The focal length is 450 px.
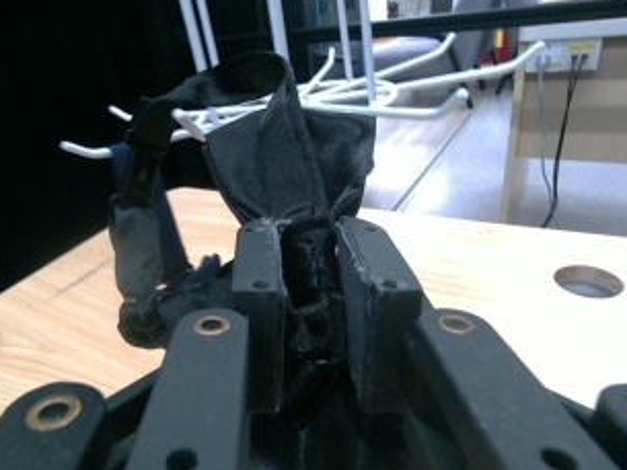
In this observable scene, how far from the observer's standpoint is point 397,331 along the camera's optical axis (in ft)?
0.248

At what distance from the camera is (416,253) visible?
46.3cm

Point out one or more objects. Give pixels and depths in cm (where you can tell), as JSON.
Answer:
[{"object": "fabric", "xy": [290, 154], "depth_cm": 10.3}, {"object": "strap", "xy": [136, 222]}]

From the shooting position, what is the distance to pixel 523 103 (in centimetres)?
136.5

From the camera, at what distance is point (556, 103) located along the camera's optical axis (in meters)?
1.325

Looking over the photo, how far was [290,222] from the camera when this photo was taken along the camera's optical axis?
0.100 metres

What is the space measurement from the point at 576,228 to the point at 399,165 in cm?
92.3

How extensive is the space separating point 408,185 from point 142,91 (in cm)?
125.9

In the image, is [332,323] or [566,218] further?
[566,218]

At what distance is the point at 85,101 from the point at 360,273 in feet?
4.406

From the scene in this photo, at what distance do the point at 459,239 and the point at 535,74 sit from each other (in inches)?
41.65

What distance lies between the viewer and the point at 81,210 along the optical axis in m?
1.217

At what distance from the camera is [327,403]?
85 millimetres

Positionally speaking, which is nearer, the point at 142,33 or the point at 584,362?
the point at 584,362

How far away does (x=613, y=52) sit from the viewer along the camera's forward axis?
4.002ft

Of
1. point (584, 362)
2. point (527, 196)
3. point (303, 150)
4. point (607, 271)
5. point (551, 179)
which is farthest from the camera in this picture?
point (527, 196)

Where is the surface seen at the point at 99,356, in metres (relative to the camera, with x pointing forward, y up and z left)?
(0.369, -0.105, 0.185)

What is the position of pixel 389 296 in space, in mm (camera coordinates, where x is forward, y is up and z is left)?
(74, -10, -12)
